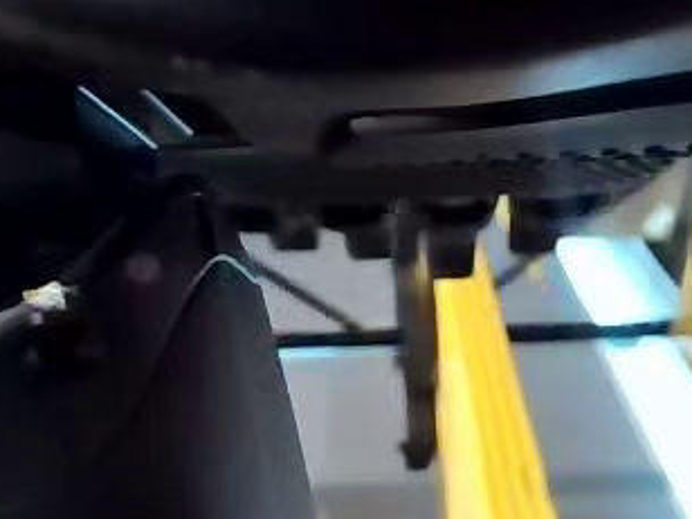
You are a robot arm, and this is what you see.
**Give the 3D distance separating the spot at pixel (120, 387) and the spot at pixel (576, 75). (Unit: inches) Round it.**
2

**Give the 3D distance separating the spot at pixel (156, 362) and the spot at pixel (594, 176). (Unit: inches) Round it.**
2

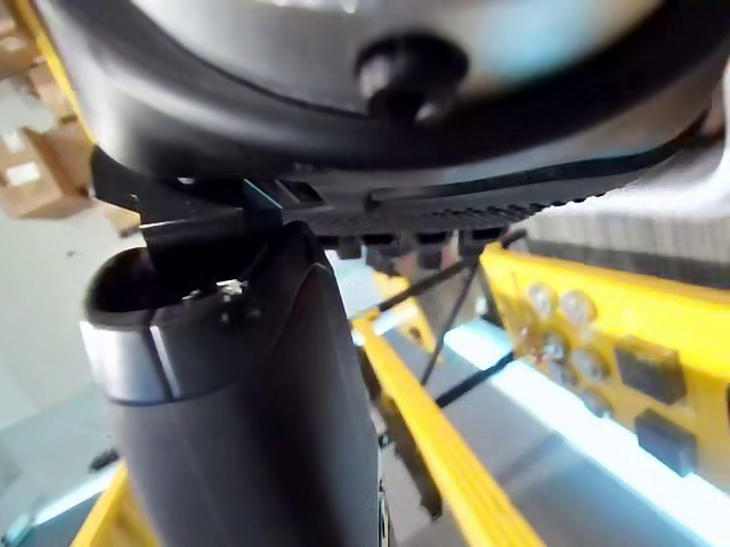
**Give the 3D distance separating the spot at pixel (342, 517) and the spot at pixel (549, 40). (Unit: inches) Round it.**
4

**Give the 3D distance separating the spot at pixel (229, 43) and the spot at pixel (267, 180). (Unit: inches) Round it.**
1

